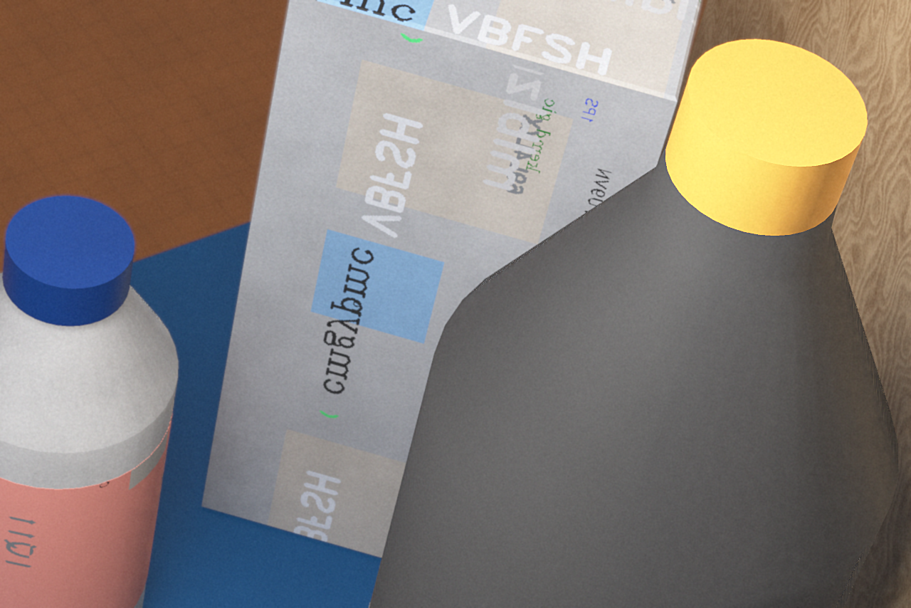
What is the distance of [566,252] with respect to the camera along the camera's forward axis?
0.47m

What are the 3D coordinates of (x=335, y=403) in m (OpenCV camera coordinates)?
(-0.032, 0.026, 0.715)

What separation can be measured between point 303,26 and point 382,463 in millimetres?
149

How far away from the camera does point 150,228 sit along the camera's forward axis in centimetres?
200.8

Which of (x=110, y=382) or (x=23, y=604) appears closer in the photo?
(x=110, y=382)

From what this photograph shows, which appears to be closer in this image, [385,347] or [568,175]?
[568,175]

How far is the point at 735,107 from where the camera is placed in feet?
1.43

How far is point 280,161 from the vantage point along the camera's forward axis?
658 mm

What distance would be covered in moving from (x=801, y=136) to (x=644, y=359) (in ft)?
0.16

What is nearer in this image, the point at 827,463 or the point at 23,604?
the point at 827,463

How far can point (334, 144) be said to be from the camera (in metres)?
0.65

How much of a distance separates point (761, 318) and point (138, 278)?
39.1 cm

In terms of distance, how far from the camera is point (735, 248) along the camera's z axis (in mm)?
443

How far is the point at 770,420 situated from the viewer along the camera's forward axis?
1.500 feet

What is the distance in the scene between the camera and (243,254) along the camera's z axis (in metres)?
0.83

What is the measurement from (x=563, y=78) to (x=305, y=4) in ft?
0.20

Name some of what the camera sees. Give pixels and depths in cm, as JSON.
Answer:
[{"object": "bottle", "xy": [78, 410], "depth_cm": 63.8}]

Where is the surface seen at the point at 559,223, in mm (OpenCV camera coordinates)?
(25, -20, 653)
